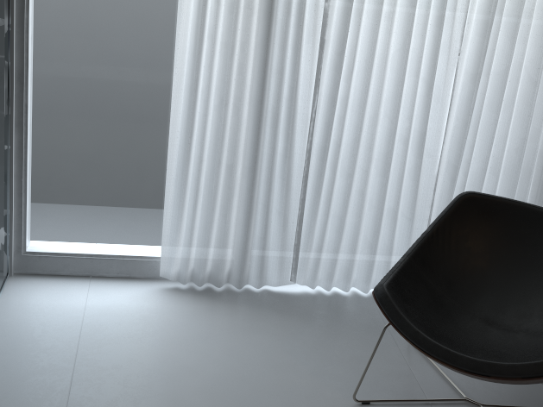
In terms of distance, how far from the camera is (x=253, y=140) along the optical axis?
10.7 feet

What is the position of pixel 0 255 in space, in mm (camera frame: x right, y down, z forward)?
(-1131, 217, 3179)

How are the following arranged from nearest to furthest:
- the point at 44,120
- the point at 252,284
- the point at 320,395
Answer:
the point at 320,395 < the point at 44,120 < the point at 252,284

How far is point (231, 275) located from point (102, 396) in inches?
40.2

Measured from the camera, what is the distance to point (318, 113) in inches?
131

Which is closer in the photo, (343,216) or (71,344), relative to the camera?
(71,344)

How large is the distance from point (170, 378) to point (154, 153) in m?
1.04

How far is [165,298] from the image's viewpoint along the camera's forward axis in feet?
11.1

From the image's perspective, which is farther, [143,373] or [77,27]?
[77,27]

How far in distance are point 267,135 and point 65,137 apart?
880 mm

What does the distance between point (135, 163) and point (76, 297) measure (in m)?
0.64

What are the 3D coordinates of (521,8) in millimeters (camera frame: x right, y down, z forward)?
(1061, -830, 3211)

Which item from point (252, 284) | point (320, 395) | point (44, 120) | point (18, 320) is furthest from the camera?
point (252, 284)

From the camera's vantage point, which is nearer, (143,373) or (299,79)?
(143,373)

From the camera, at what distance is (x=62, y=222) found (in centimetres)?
344

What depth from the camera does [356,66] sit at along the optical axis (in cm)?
328

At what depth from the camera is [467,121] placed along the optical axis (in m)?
3.36

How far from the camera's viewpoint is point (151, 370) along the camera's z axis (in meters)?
2.84

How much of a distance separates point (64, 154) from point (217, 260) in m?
0.83

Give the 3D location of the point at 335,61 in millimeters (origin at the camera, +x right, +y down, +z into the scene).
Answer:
(271, -603, 3212)

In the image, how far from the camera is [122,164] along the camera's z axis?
133 inches

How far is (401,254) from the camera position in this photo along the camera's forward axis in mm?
3589

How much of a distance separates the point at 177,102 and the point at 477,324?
1.49 m
